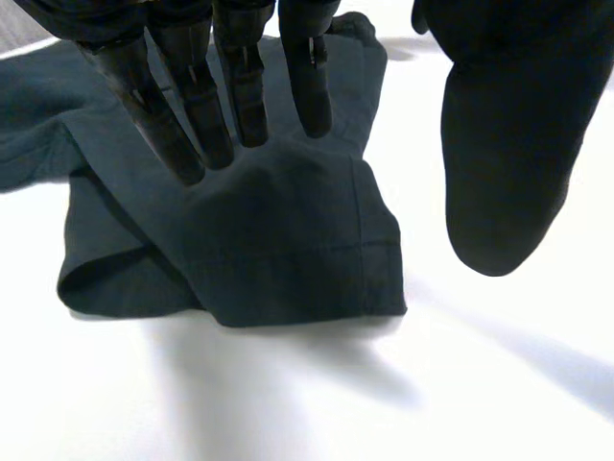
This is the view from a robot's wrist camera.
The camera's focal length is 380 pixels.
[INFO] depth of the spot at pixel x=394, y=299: 0.20 metres.
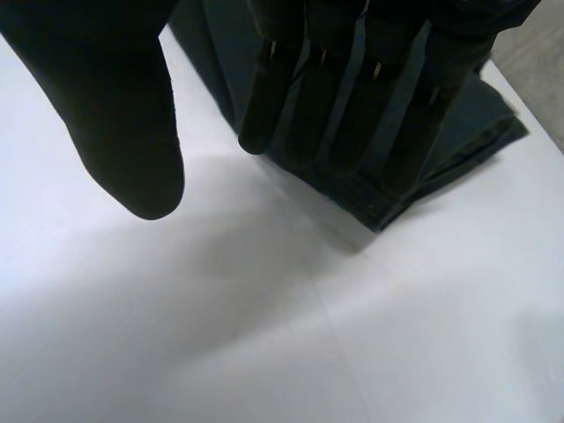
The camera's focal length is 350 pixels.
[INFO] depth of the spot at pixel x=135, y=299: 0.16 metres.
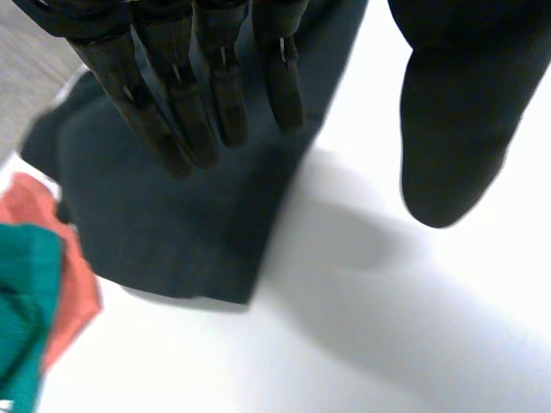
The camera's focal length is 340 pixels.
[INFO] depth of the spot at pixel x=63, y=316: 0.25 metres.
